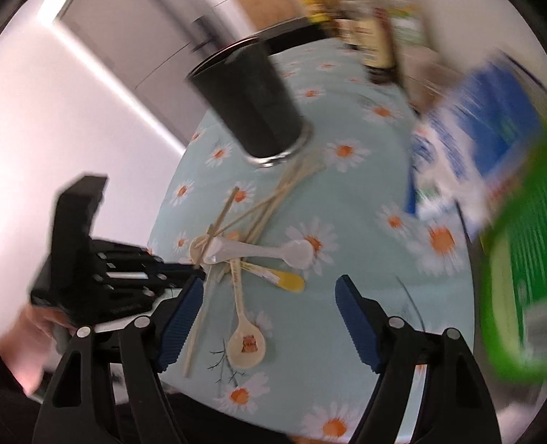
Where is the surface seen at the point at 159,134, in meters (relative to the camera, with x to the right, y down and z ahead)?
(-0.931, -0.724, 1.522)

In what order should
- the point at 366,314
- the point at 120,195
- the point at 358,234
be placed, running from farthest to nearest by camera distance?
the point at 120,195 → the point at 358,234 → the point at 366,314

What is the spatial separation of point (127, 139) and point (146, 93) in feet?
1.214

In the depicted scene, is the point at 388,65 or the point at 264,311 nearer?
the point at 264,311

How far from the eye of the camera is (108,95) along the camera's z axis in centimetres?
104.3

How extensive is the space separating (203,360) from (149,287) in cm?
10.4

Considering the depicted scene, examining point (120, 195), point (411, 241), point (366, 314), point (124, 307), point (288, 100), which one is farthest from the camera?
point (120, 195)

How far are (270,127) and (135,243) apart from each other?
145.6cm

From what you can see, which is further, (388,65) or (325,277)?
(388,65)

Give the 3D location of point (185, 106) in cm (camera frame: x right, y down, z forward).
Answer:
(-63.6, -84.8, 134.0)

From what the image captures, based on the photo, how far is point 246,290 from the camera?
0.204 m

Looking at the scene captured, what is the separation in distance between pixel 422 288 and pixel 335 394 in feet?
0.344

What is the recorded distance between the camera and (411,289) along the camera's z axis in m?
0.139

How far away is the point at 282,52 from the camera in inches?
20.75

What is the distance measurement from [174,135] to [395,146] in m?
1.787

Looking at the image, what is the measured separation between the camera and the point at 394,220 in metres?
0.171

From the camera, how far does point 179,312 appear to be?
8.0 cm

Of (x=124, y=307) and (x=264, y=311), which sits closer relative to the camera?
(x=124, y=307)

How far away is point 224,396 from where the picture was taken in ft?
0.508

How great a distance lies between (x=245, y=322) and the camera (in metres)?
0.187

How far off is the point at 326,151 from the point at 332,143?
1.4cm

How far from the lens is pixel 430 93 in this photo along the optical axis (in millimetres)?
181

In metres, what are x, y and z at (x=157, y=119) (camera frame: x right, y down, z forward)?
(-0.911, -0.820, 1.421)
